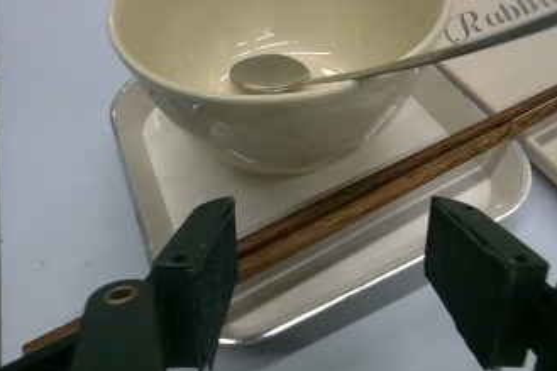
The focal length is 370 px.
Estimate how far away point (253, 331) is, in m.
0.129
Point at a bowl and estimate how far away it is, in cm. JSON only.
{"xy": [283, 132], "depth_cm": 11.1}
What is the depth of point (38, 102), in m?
0.204
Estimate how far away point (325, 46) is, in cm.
18.6
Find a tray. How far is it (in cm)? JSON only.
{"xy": [178, 178], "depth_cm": 16.7}
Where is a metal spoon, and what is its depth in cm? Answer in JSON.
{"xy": [266, 73], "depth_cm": 17.2}
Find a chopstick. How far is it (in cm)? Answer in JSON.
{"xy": [271, 244], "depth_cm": 13.1}
